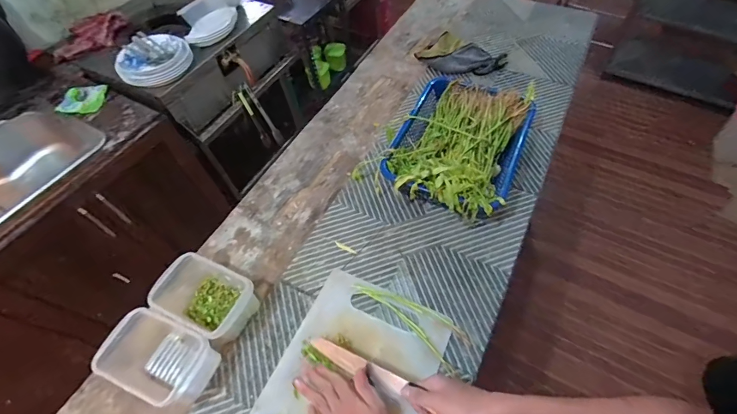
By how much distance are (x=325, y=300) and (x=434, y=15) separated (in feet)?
3.349

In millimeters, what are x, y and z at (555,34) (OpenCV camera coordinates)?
(566, -518, 1057)

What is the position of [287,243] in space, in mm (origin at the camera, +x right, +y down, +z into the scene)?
(-165, 75, 788)

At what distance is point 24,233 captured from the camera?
104.1 centimetres

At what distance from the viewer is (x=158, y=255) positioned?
4.380 feet

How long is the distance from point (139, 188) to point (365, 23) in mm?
1453

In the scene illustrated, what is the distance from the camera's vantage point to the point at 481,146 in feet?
2.586

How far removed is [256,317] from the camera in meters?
0.705

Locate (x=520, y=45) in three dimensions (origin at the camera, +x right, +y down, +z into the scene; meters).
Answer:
(0.455, -0.483, 1.054)

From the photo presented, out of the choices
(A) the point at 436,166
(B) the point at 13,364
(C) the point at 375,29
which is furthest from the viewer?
(C) the point at 375,29

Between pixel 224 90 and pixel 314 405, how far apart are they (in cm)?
119.2

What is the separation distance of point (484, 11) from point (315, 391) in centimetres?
114.1

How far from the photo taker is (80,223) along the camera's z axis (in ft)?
3.716

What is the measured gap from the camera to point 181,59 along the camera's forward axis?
122.3 centimetres

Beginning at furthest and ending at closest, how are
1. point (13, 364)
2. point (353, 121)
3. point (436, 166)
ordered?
point (13, 364) > point (353, 121) > point (436, 166)

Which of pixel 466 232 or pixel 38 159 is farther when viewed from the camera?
pixel 38 159

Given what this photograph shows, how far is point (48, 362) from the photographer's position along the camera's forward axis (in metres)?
1.221

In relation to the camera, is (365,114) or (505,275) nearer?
(505,275)

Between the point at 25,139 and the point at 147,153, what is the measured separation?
1.475 ft

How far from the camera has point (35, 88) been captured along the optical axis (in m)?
1.247

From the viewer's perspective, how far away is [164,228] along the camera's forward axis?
1314mm

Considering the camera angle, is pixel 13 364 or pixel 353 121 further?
pixel 13 364

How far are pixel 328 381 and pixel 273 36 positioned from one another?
1.372 meters
